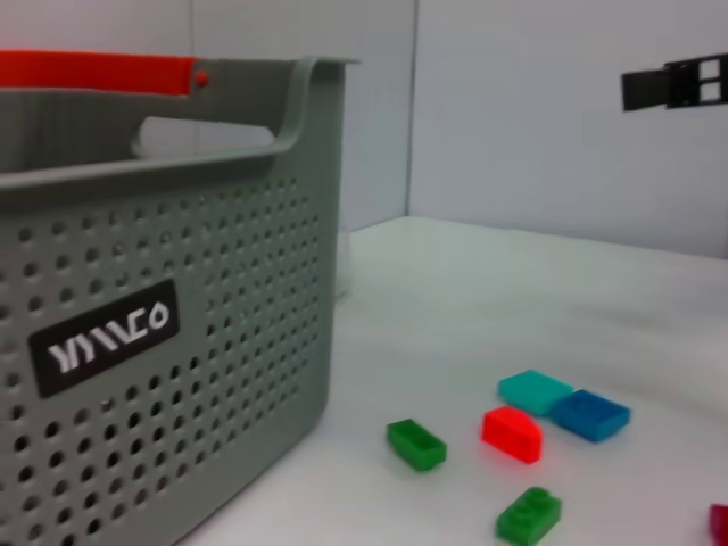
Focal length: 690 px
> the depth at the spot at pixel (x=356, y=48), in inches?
30.5 inches
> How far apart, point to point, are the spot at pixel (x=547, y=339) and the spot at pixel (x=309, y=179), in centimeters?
27.5 centimeters
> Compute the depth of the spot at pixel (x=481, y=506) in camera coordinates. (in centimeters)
31.4 centimeters
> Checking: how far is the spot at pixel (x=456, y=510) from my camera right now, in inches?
12.2 inches
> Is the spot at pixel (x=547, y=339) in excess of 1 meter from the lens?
no
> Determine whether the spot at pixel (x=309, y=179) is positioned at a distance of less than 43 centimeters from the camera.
yes
